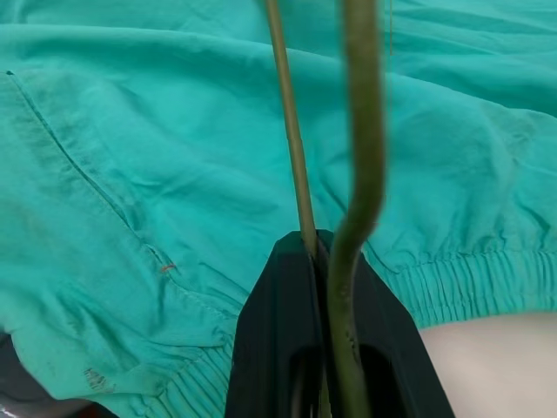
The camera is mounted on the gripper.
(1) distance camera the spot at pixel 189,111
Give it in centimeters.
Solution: Roughly 15.0 centimeters.
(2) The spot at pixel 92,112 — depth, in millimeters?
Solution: That's 144 millimeters.
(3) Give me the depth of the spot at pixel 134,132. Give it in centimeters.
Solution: About 14.1 centimeters from the camera.
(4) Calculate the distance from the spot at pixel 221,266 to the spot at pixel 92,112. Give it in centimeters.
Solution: Straight line: 8.8 centimeters.
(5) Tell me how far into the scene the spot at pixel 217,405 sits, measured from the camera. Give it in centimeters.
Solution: Approximately 10.4 centimeters.
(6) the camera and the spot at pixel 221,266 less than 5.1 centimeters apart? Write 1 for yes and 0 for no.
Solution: 0
